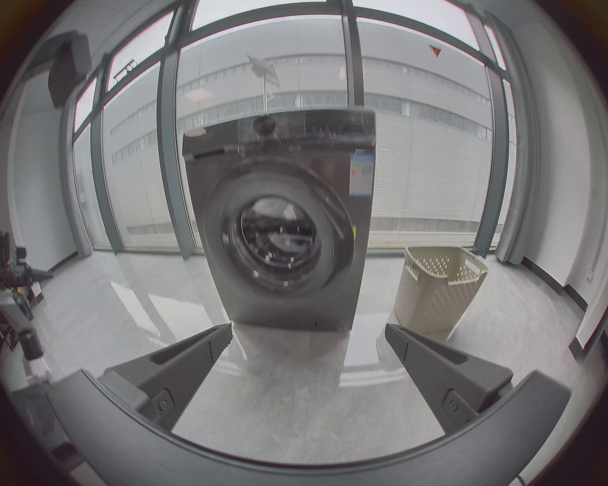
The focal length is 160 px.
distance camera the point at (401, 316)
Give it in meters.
The point at (401, 316) sits about 0.675 meters away.
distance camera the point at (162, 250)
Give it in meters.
The point at (162, 250) sits about 1.439 meters away.
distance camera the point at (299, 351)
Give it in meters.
The point at (299, 351) sits about 0.608 meters away.
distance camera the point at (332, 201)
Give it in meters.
The point at (332, 201) sits about 0.452 meters away.
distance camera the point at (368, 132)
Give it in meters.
The point at (368, 132) sits about 0.354 meters away.
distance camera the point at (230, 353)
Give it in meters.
The point at (230, 353) sits about 0.582 meters away.
